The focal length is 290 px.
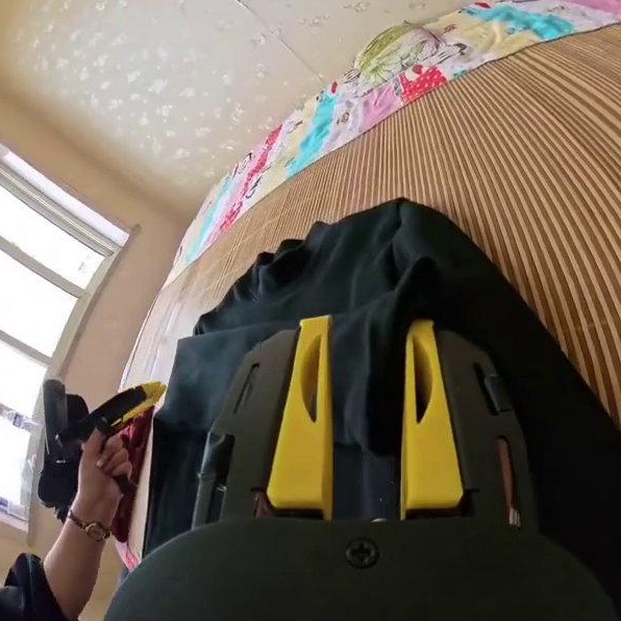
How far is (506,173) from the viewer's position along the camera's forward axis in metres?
0.219

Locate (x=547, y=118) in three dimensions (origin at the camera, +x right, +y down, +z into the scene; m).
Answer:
(0.242, -0.216, 0.206)

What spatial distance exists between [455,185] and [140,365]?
105.2 cm

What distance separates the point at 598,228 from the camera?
5.28 inches

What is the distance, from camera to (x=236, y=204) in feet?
3.209

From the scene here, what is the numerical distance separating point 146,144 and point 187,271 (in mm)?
1102

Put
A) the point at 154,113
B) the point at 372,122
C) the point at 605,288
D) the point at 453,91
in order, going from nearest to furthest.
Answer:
the point at 605,288
the point at 453,91
the point at 372,122
the point at 154,113

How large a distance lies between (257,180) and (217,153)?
0.813 metres

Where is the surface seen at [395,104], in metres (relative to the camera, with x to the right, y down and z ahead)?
(0.159, -0.435, 0.510)

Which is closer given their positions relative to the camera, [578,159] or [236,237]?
[578,159]

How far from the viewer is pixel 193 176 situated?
5.381ft

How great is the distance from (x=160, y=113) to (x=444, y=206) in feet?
5.623

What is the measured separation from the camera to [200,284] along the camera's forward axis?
0.775 m

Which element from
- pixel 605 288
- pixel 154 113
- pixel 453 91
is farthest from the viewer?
pixel 154 113

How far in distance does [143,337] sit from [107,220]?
41.34 inches

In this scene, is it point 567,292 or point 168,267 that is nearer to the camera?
point 567,292

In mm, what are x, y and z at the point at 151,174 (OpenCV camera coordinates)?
(-1046, -866, 1657)

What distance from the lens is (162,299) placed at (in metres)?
1.141

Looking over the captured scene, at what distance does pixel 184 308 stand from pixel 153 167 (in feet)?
4.498

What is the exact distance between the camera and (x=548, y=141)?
196 millimetres

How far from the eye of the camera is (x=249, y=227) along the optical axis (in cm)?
69.9

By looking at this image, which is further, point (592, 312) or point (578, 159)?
point (578, 159)

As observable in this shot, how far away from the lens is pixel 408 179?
32.9 cm
